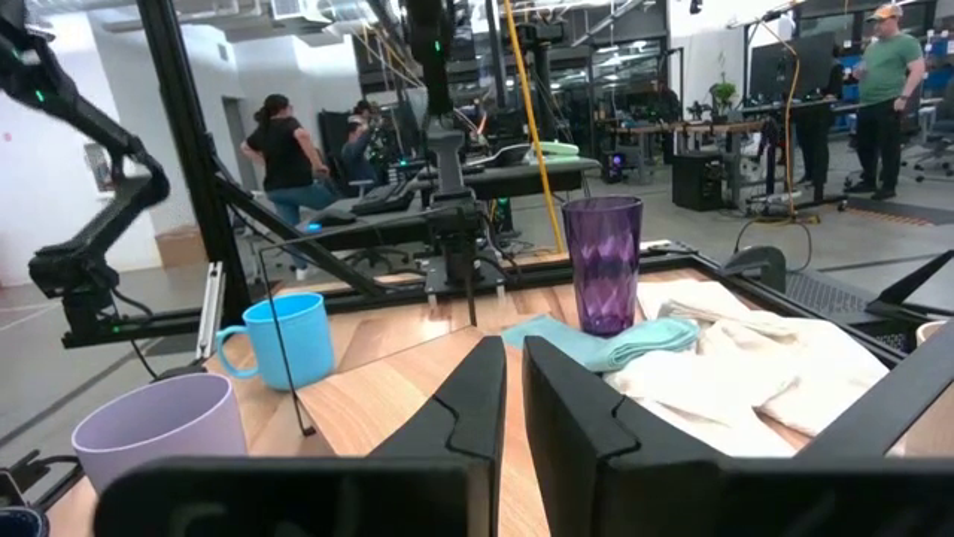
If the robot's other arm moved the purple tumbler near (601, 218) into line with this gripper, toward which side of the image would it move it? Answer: left
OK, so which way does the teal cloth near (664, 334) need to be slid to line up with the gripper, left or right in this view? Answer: left
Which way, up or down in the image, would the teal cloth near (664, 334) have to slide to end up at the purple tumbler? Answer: up
